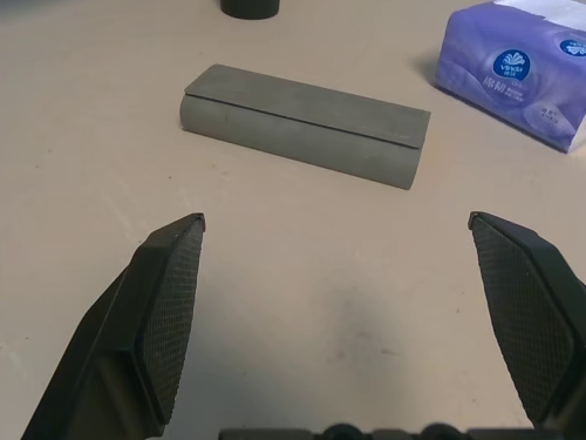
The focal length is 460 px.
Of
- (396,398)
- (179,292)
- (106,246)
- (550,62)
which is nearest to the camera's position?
(179,292)

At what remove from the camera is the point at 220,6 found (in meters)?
0.496

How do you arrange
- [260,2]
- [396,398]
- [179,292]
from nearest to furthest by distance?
[179,292] < [396,398] < [260,2]

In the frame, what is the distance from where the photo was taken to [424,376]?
200 millimetres

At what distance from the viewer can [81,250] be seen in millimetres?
238

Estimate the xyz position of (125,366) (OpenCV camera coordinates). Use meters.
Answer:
(-0.029, 0.025, 0.080)

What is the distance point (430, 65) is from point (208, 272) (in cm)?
30.2

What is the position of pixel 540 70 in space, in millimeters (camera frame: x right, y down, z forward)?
(171, -103, 309)

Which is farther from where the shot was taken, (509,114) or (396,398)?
(509,114)

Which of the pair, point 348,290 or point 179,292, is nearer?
point 179,292

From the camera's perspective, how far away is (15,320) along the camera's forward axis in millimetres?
208

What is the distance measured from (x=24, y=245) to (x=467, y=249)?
235 millimetres

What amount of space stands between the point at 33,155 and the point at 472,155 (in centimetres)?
29.0

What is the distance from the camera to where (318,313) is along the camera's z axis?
220 mm

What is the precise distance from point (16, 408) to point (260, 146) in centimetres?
19.3

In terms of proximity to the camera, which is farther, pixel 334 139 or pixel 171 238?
pixel 334 139

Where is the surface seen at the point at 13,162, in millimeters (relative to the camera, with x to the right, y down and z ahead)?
(-173, -36, 283)

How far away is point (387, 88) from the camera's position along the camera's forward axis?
0.379 m

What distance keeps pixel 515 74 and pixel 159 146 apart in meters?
0.255

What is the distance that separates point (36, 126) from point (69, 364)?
286 mm

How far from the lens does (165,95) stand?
1.149 ft

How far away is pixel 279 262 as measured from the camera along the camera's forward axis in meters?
0.240

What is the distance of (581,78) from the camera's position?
29.1cm
